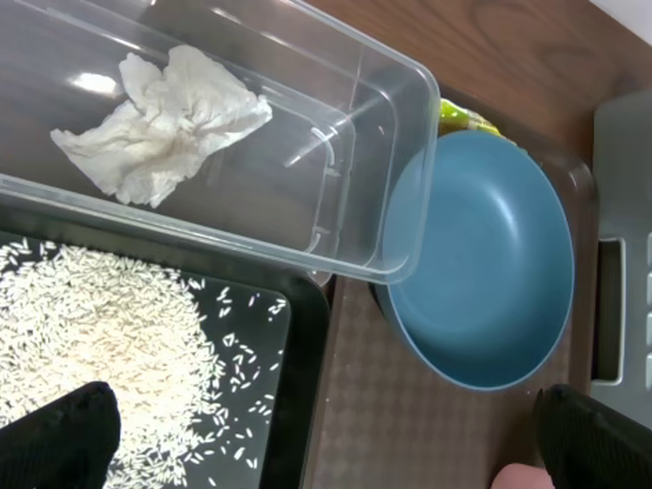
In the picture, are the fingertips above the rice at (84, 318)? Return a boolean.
False
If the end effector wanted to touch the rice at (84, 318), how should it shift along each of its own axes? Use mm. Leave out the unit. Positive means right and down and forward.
[-140, 78, 144]
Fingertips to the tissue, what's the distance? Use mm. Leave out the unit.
227
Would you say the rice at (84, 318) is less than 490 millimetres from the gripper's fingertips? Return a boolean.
True
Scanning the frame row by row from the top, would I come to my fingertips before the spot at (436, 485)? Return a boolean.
True
